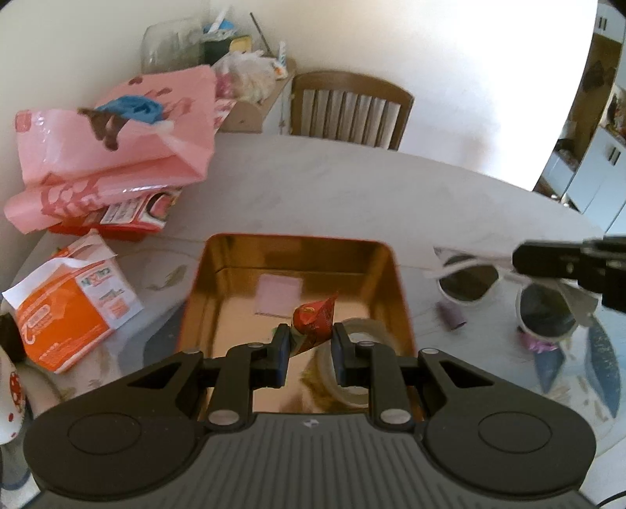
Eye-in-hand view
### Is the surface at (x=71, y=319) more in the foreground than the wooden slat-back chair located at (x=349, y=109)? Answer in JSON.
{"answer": true}

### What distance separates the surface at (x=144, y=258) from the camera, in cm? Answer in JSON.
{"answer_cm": 32}

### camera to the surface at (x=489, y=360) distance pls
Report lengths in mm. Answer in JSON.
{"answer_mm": 270}

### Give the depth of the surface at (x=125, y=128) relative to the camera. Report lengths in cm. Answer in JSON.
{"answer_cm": 21}

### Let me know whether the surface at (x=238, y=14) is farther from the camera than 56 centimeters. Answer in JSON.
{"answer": true}

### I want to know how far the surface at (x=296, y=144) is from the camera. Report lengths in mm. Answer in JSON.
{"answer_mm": 531}

